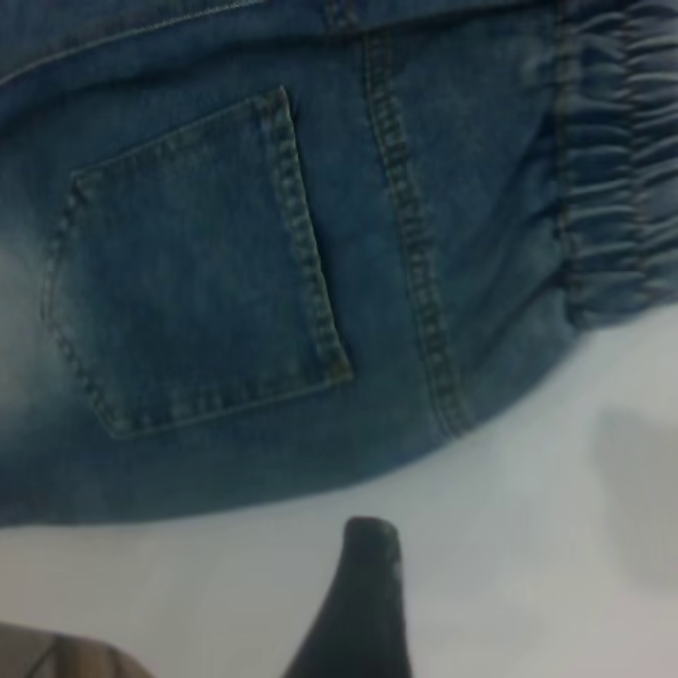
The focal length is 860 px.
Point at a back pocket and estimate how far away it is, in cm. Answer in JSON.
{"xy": [185, 311], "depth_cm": 35.0}
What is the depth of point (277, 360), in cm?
33.4
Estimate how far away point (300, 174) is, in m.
0.328
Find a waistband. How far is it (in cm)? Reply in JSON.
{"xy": [629, 233], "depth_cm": 27.4}
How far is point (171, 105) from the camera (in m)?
0.351
